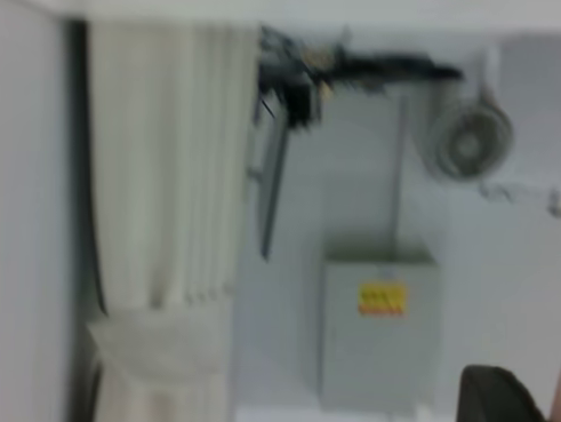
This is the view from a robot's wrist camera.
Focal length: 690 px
What's the distance between the curtain @ [167, 233] and pixel [361, 350]? Answer: Close to 0.86 m.
Is it more than 0.34 m from the camera to the curtain @ [167, 233]? Answer yes or no. Answer: yes
Taking pixel [154, 368] as the reference, how far behind it is pixel [360, 201] in depth? Answer: My estimate is 0.73 m.
Is pixel [157, 359] further away from the camera than pixel [459, 141]? Answer yes or no. Answer: no
